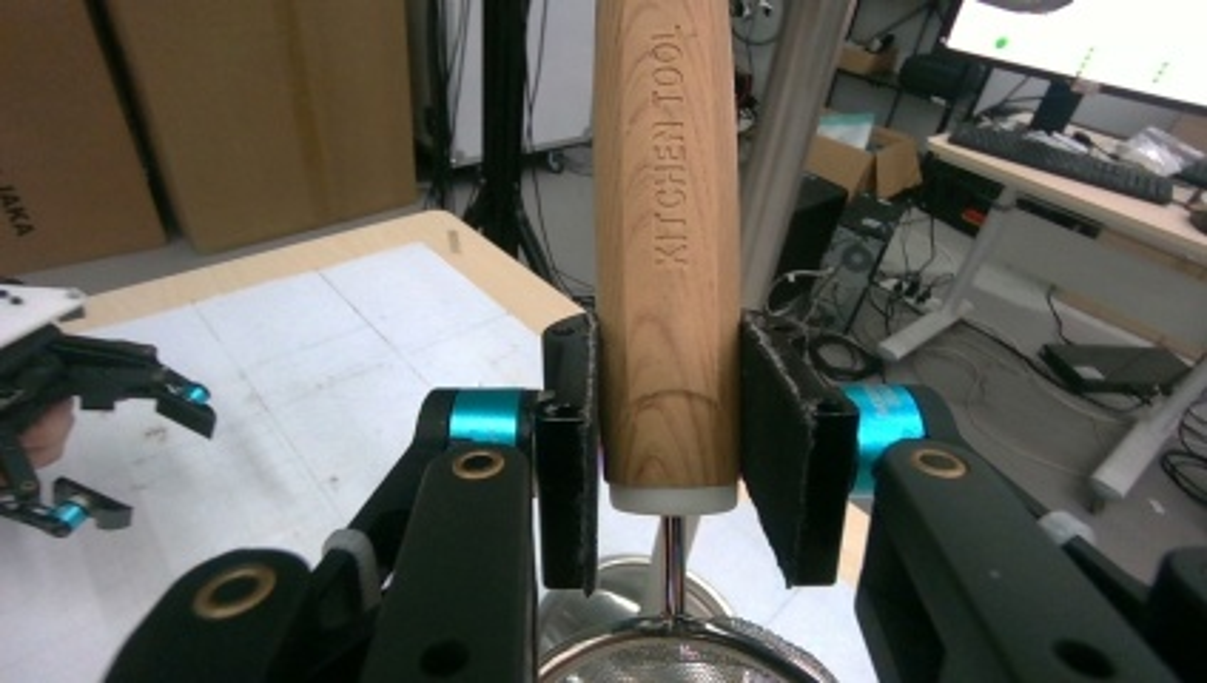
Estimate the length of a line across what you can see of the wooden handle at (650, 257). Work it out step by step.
Physical size ≈ 2.3 cm
Opposite edges: (599, 257), (738, 257)
Apparent size = 738 - 599 = 139 px
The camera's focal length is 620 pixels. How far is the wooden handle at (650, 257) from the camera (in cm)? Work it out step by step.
Distance from the camera = focal length · physical size / apparent size = 620 · 2.3 / 139 = 10.3 cm
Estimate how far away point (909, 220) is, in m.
2.543
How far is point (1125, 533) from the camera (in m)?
1.362
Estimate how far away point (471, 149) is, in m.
2.239
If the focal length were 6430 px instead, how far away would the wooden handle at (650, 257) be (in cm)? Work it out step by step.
Distance from the camera = focal length · physical size / apparent size = 6430 · 2.3 / 139 = 106.4 cm
